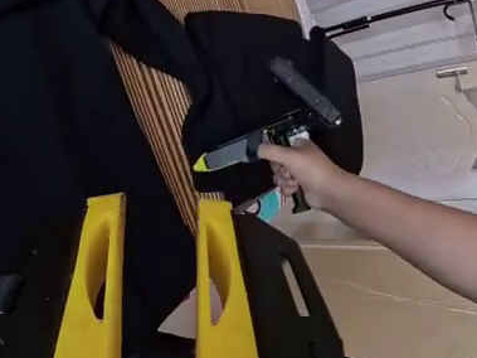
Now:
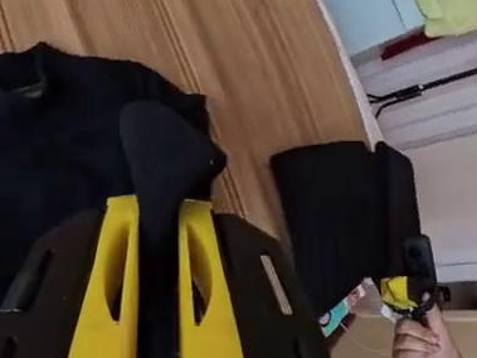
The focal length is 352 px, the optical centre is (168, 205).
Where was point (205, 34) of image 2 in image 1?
out of view
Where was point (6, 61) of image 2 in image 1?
out of view
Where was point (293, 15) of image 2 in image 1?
out of view
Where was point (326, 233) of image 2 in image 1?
[250, 100]
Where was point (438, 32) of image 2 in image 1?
out of view
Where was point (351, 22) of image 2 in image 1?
out of view
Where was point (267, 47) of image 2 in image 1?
out of view
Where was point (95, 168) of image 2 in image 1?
out of view
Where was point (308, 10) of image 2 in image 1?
out of view
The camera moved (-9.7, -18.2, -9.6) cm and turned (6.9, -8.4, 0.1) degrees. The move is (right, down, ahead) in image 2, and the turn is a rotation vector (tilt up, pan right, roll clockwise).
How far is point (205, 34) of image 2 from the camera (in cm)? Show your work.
Same point in image 1: out of view, so can't triangulate
Estimated depth: about 69.0 cm
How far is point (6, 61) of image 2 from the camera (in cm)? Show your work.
Same point in image 1: out of view, so can't triangulate
Estimated depth: about 45.2 cm
